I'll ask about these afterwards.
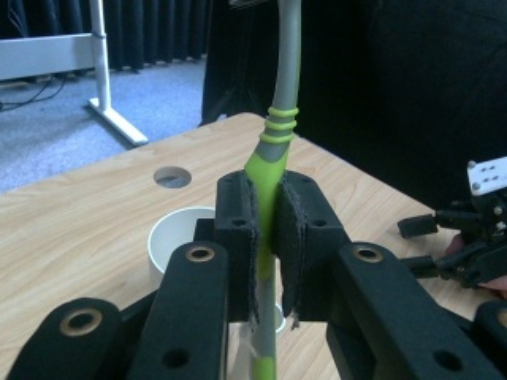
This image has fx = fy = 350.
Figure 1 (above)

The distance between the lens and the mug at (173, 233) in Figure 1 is 10.3 inches.
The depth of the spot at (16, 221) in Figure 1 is 13.5 inches.
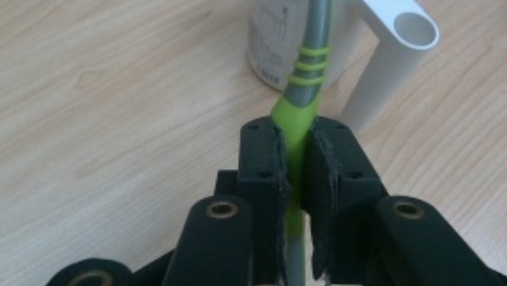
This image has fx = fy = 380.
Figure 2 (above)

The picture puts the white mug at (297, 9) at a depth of 7.7 inches.
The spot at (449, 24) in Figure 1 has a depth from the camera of 41.5 inches.
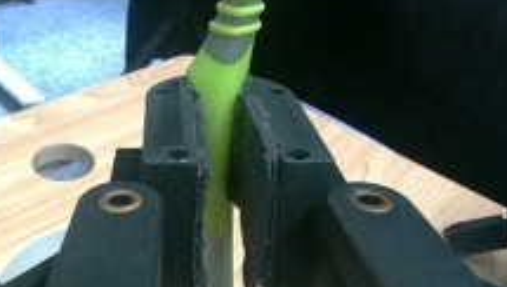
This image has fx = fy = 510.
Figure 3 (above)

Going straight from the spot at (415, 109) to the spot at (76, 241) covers 50.5 inches.
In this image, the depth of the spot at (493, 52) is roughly 45.2 inches.
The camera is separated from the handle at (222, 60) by 4.0 inches.
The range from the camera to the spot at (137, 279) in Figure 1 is 12.5 inches.
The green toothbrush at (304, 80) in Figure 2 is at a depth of 3.9 inches.
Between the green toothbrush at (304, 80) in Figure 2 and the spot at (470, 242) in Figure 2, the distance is 7.7 inches.
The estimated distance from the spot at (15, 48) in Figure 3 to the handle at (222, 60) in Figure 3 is 73.7 inches.
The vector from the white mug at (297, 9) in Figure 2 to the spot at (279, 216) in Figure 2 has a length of 5.6 inches.
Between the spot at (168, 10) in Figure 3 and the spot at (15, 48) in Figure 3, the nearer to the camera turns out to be the spot at (168, 10) in Figure 3.
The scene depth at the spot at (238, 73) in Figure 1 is 56.3 inches.
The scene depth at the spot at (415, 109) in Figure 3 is 50.3 inches.
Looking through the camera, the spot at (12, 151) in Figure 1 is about 54.1 inches away.
